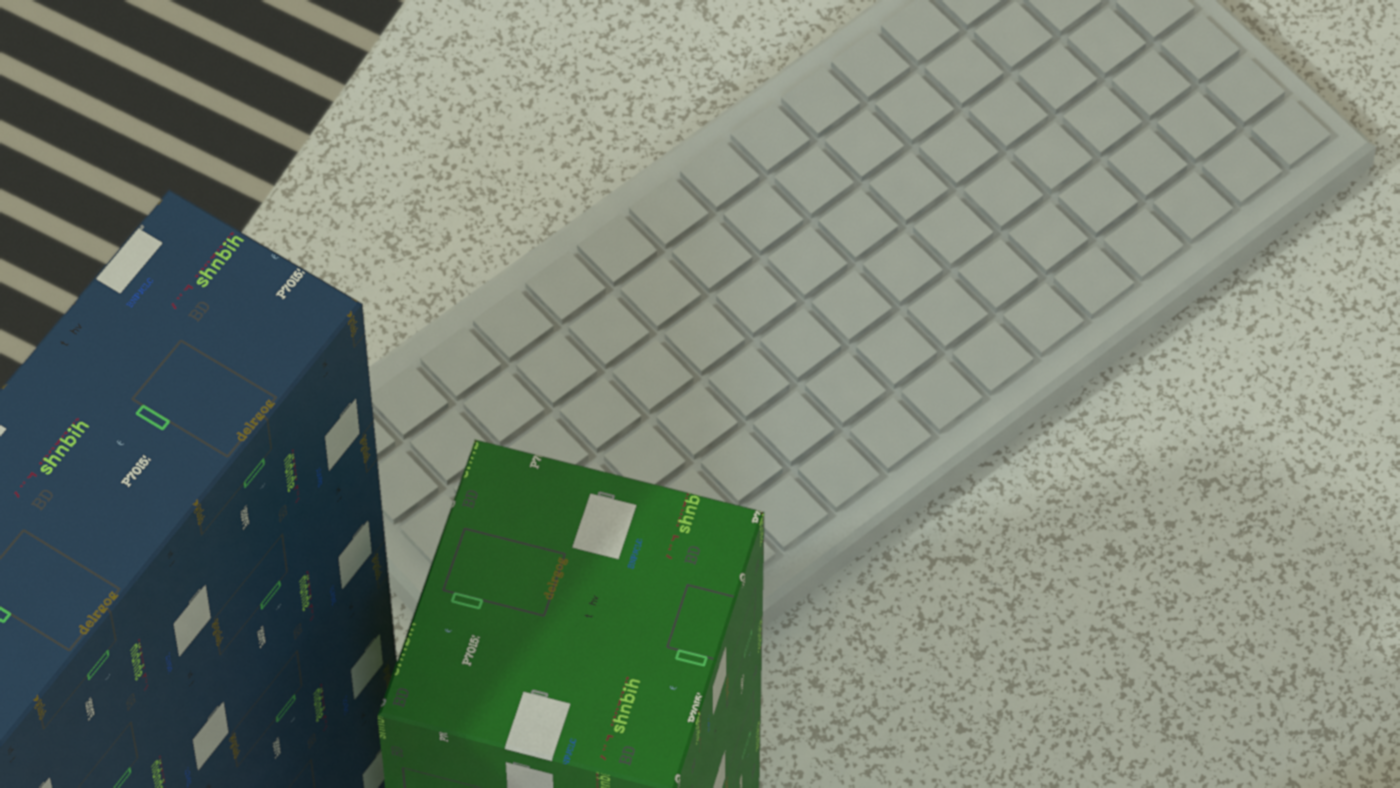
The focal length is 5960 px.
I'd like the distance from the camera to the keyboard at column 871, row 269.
~168 cm
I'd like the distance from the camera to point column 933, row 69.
~171 cm
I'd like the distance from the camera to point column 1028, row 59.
~171 cm
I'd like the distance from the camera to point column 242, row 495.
~134 cm
